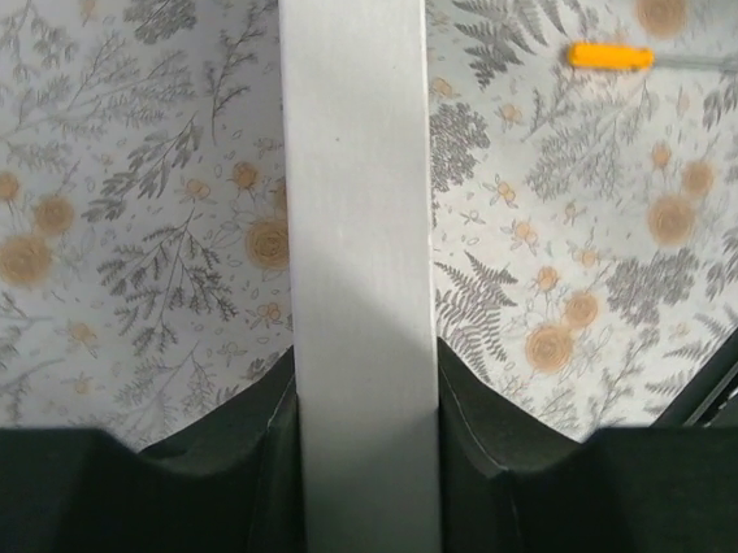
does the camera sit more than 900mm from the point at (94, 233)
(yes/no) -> No.
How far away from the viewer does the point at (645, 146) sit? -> About 45.1cm from the camera.
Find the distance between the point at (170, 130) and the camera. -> I'd estimate 42.0cm.
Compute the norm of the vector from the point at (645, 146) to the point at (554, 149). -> About 7.9cm, straight-line.
